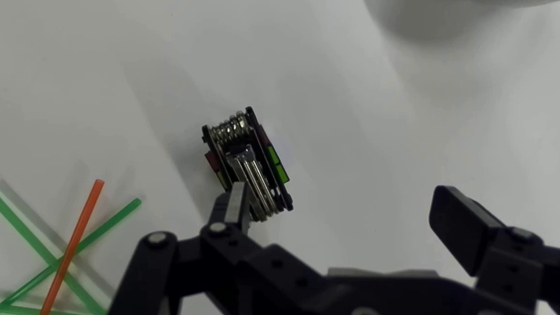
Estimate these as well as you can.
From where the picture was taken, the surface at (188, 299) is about 341 mm away.
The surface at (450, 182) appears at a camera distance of 344 mm.
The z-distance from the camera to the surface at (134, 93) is 315 mm.
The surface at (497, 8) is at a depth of 327 mm.
